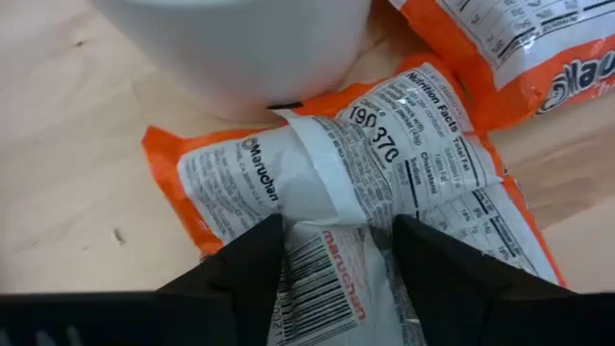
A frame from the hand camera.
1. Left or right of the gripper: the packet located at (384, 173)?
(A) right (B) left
A
